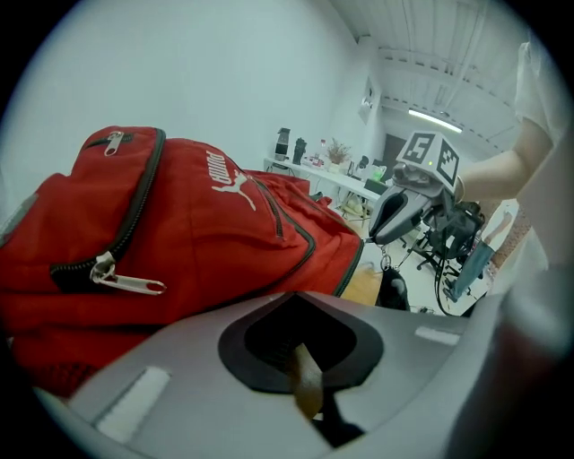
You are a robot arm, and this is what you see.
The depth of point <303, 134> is 117.1 centimeters.
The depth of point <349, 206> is 198.5 centimeters.
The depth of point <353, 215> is 199.9 centimeters.
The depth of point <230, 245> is 8.9 centimeters.
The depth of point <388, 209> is 21.2 centimeters.
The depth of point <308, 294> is 10.1 centimeters.
